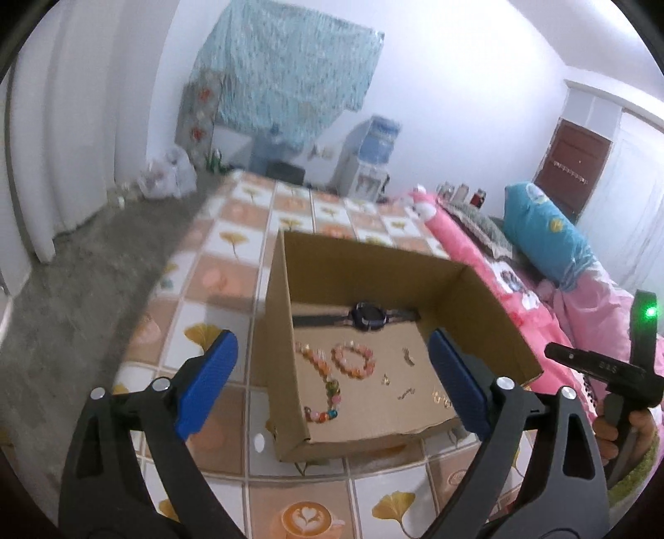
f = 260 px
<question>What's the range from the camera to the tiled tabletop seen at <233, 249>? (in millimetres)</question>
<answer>382 millimetres</answer>
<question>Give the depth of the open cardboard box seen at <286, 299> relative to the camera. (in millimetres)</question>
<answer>189 millimetres</answer>
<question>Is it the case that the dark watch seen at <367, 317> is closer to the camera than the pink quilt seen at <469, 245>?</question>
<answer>yep</answer>
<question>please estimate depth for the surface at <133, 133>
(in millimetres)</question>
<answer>1007 millimetres</answer>
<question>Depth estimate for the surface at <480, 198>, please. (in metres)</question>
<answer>1.325 metres</answer>
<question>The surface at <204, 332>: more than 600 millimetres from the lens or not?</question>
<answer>nope</answer>
